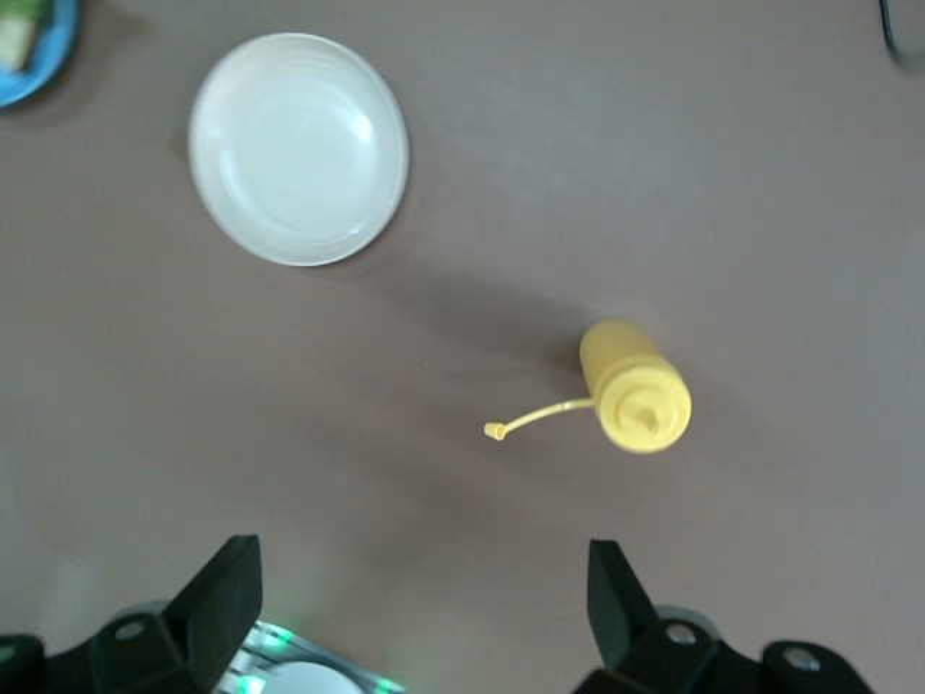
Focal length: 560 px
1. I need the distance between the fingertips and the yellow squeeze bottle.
It measures 24.4 centimetres.
